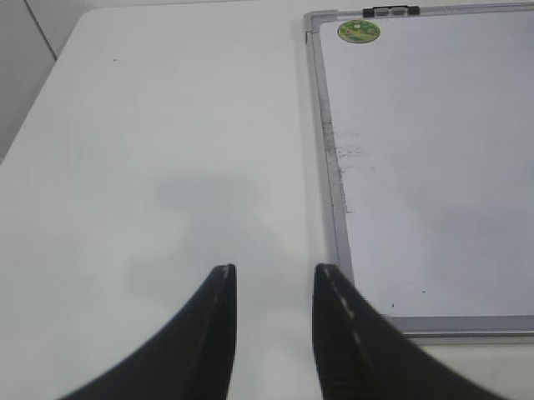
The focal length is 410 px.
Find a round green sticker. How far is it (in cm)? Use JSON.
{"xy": [359, 31], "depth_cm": 55.4}
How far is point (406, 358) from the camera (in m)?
0.073
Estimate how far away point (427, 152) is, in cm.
41.5
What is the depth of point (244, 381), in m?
0.296
